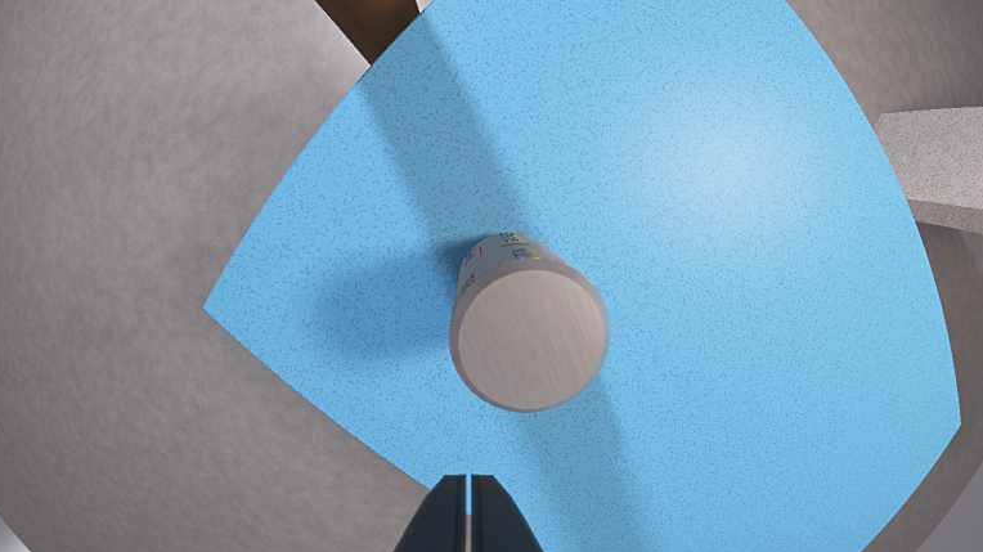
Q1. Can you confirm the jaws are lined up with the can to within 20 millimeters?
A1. no

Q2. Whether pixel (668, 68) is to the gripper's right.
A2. yes

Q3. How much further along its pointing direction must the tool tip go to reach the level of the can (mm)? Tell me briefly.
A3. 69 millimeters more.

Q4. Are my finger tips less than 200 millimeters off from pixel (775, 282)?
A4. no

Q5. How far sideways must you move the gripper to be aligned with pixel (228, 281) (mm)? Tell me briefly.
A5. Roughly 180 millimeters to the left for pixel (228, 281).

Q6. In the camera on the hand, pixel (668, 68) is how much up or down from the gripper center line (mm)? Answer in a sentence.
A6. Nudge it 170 millimeters up.

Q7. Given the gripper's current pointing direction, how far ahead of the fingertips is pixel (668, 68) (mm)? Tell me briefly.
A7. Approximately 186 millimeters.

